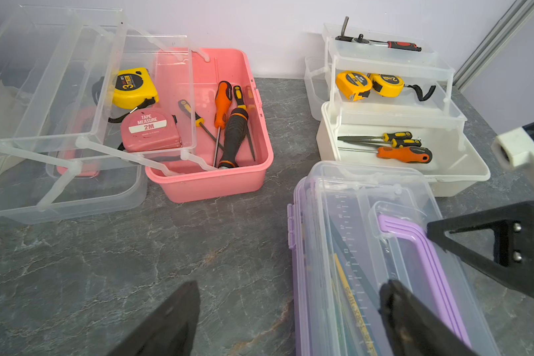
The lateral offset of the yellow tape measure at pixel x=136, y=89 from the gripper fingertips is 7.7 inches left.
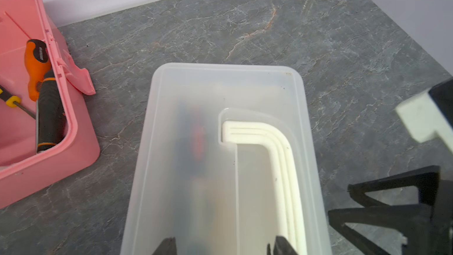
The lateral offset of the orange-handled screwdriver at pixel x=36, y=59 from the gripper fingertips is 11.1 inches left.
